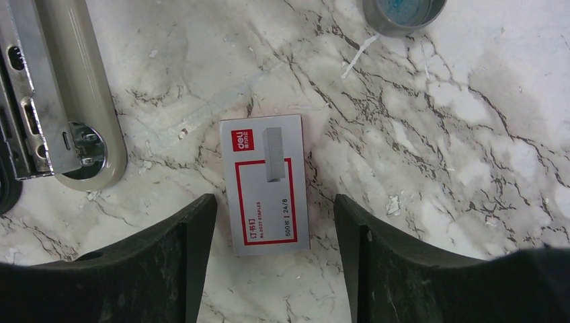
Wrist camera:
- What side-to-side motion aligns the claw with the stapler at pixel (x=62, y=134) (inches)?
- 3.5 inches left
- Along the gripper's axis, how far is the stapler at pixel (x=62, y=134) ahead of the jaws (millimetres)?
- 6 millimetres
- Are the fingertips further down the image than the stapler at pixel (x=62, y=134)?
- yes
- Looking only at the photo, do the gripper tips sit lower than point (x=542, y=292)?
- no
